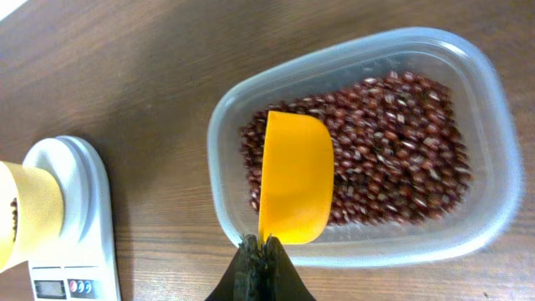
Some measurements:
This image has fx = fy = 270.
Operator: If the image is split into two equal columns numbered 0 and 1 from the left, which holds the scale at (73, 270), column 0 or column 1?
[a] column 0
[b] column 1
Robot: a
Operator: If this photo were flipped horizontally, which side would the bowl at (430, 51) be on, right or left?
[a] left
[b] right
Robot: a
